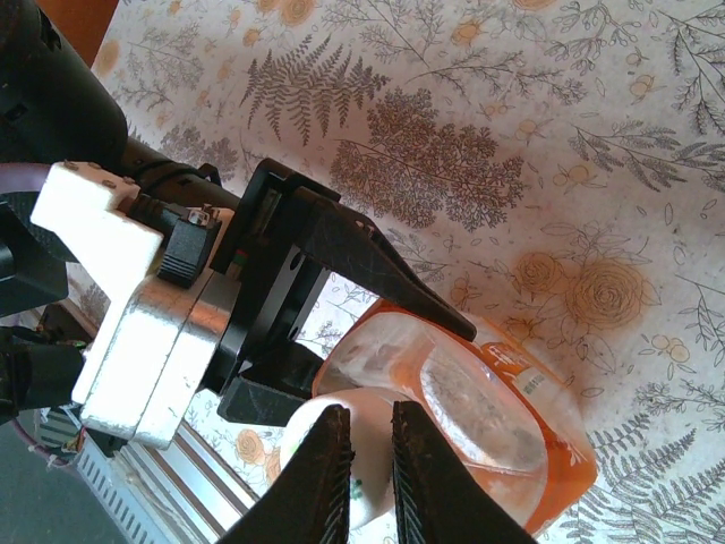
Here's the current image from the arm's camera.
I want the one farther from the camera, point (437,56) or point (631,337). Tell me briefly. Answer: That would be point (437,56).
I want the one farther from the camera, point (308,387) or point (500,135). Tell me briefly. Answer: That would be point (500,135).
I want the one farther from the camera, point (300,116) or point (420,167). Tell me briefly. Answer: That would be point (300,116).
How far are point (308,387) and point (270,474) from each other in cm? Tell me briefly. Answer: approx 20.4 centimetres
